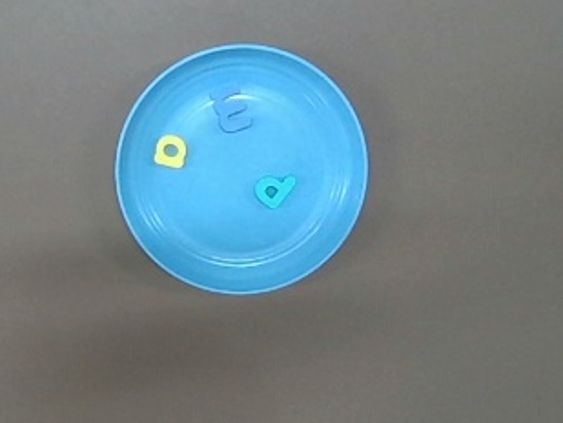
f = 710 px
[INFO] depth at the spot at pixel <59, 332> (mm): 582
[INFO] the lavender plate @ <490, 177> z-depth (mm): lavender plate not found
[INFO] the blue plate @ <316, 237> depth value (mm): 583
